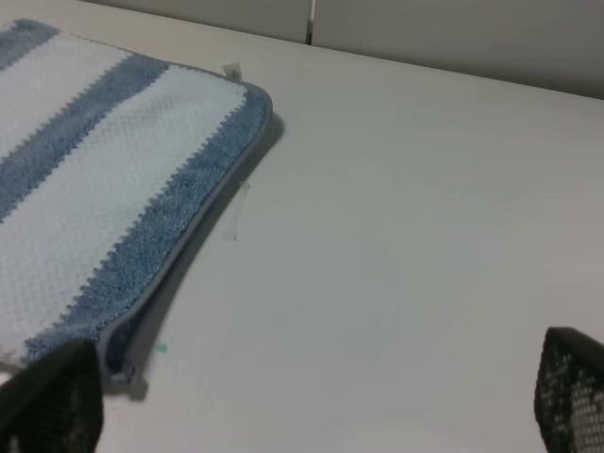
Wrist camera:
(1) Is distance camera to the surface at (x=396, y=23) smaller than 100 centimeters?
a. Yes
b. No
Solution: a
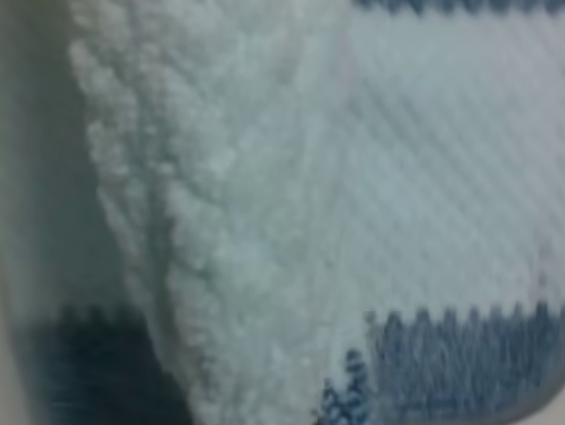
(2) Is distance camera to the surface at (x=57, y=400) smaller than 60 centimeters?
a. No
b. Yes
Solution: b
